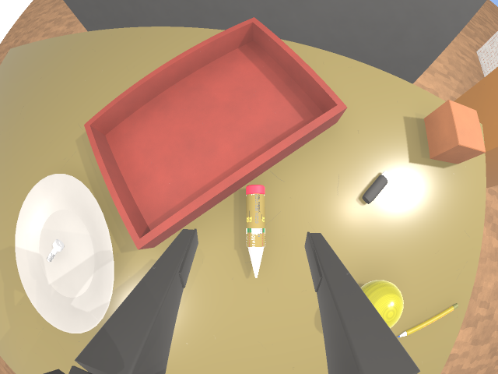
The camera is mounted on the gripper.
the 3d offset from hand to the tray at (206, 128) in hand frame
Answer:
left: 52 millimetres, then up: 18 millimetres, then forward: 163 millimetres
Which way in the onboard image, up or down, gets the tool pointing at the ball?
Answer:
down
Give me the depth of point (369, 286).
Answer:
roughly 187 millimetres
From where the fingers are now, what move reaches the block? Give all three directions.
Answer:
right: 226 millimetres, then up: 42 millimetres, then forward: 112 millimetres
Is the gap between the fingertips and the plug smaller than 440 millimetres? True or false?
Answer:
true
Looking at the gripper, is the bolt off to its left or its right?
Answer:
left
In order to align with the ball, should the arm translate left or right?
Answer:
right
